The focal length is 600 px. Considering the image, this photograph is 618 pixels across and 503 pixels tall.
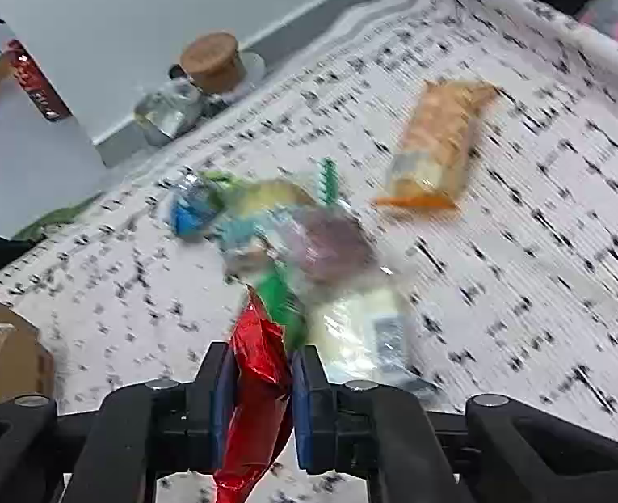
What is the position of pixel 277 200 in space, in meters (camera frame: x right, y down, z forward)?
(-0.018, -0.030, 0.348)

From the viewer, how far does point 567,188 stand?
0.29 m

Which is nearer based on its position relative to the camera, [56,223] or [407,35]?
[407,35]

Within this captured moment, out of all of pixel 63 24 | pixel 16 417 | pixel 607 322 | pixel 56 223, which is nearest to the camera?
pixel 16 417

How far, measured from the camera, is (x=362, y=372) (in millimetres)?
260

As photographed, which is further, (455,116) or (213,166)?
(213,166)

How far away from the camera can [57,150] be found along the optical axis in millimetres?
1603

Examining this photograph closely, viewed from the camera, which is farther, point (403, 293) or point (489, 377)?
point (403, 293)

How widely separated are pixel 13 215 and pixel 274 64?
2.635 feet

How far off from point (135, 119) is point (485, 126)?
1065 mm

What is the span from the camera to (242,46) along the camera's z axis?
1408mm

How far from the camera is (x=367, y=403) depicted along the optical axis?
98 millimetres

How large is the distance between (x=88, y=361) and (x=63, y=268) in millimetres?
96

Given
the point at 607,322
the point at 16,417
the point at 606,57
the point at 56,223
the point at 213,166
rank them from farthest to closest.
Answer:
1. the point at 56,223
2. the point at 213,166
3. the point at 606,57
4. the point at 607,322
5. the point at 16,417

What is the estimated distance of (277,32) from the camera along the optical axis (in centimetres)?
141.9

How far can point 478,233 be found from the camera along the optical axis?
0.30 metres

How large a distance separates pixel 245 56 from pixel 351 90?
995 millimetres

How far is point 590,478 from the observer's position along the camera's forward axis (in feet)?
0.21

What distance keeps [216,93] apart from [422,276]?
3.545 ft

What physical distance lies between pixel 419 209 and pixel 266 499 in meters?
0.17

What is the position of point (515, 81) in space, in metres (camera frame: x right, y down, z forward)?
(0.131, -0.104, 0.351)

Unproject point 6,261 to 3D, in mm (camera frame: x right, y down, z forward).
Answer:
(-615, 28, 1123)

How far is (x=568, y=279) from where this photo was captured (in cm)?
26.2
